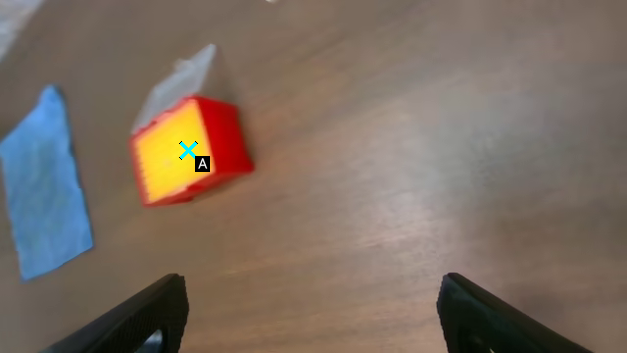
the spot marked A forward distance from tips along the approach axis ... 22.4 centimeters
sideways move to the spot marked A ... left 13.0 centimeters
